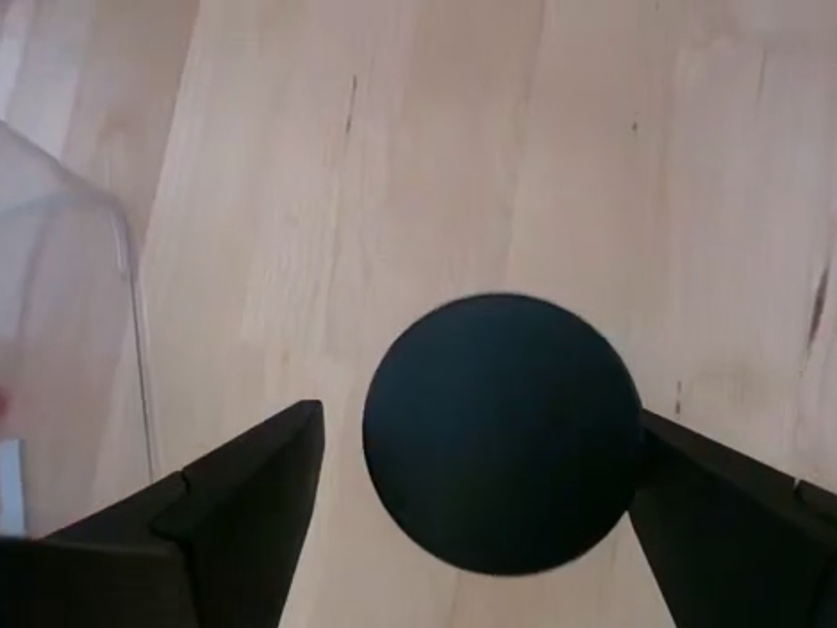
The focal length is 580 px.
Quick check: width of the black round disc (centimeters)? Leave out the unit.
4.5
